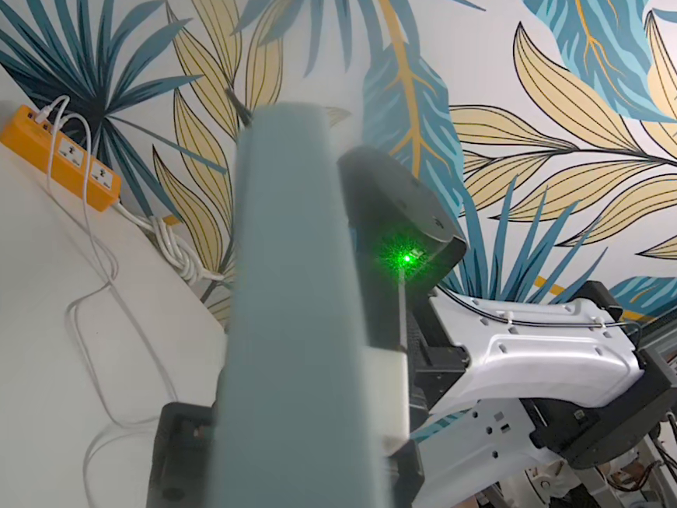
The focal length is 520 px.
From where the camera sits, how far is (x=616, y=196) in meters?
0.762

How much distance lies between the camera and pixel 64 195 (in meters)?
0.627

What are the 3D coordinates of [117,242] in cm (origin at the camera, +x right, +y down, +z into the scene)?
(-29.7, -1.6, 67.4)

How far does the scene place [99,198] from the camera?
66.3cm

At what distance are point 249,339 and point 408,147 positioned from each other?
69.5cm

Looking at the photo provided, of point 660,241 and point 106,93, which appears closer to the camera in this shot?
point 106,93

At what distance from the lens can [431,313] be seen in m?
0.345

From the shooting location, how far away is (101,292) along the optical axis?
1.978ft

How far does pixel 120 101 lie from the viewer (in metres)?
0.711

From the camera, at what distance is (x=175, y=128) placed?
0.726 metres

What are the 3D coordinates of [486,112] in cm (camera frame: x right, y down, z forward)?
(19.5, -18.1, 71.1)

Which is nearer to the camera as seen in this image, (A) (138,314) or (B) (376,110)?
(A) (138,314)

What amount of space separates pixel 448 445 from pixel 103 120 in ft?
1.963

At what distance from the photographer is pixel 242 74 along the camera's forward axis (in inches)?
27.25

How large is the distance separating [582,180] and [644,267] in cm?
16.0

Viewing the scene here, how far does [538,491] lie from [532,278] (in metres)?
1.087

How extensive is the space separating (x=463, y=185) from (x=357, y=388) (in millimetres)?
723

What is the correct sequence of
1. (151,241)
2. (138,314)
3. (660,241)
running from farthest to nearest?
(660,241) > (151,241) > (138,314)

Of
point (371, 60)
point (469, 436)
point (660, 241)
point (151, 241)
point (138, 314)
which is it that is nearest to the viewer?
point (469, 436)

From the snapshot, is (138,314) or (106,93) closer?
(138,314)

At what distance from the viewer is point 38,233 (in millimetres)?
556

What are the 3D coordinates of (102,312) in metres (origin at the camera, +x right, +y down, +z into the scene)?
(-0.272, 0.061, 0.586)

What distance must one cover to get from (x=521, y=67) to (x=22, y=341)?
651 millimetres
